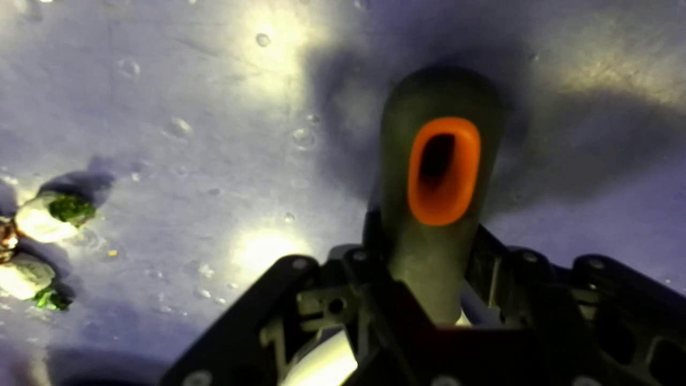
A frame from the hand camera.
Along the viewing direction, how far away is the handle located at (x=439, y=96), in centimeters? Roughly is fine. 11 cm
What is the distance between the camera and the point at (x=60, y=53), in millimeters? 133 mm
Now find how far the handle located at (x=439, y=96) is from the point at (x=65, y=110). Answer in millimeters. 135 mm
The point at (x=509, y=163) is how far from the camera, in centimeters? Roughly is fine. 15 cm
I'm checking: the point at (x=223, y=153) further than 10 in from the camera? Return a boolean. false
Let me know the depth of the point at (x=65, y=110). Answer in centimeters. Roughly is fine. 15 cm
